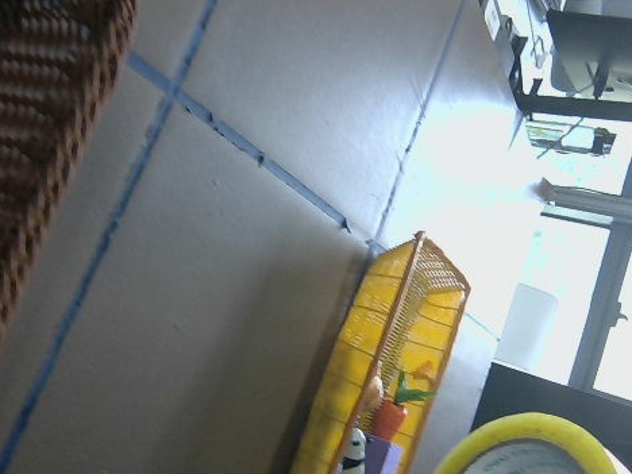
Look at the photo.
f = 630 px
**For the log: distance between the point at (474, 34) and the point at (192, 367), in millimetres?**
657 mm

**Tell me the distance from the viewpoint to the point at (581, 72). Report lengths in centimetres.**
128.6 cm

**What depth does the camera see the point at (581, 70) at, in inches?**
50.4 in

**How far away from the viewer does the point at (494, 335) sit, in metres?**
1.423 m

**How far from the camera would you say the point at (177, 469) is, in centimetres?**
56.6 cm

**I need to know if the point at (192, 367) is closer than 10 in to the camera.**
nope

